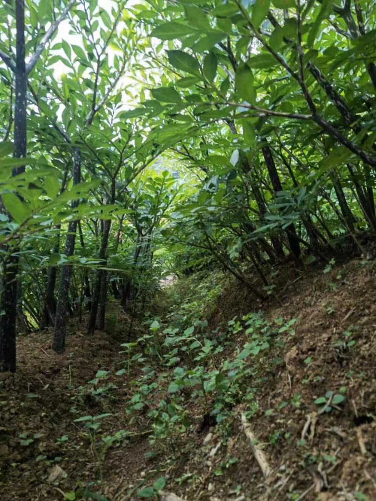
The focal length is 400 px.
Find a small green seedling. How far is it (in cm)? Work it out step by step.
Location: (329, 401)
Opposite edges: (316, 404), (344, 396)
Size in pixels = √((344 − 316)² + (404 − 396)²) = 29 px
Actual size ≈ 8.8 cm
Depth = focal length × actual size / size in pixels = 400 × 8.8 / 29 = 121.4 cm
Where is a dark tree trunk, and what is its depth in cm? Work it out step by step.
Location: (66, 269)
Opposite edges: (58, 351), (77, 149)
Size in pixels = √((77 − 58)² + (351 − 149)²) = 203 px
Actual size ≈ 130.1 cm
Depth = focal length × actual size / size in pixels = 400 × 130.1 / 203 = 256.4 cm
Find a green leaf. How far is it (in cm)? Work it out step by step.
Location: (171, 30)
Opposite edges: (150, 33), (194, 29)
Size in pixels = √((194 − 150)² + (33 − 29)²) = 44 px
Actual size ≈ 11.8 cm
Depth = focal length × actual size / size in pixels = 400 × 11.8 / 44 = 107.3 cm
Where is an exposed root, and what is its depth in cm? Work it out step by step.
Location: (255, 449)
Opposite edges: (241, 413), (268, 476)
Size in pixels = √((268 − 241)² + (476 − 413)²) = 69 px
Actual size ≈ 20.8 cm
Depth = focal length × actual size / size in pixels = 400 × 20.8 / 69 = 120.6 cm
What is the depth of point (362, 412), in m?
1.111
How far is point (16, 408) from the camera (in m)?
1.765
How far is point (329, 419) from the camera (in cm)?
116.4
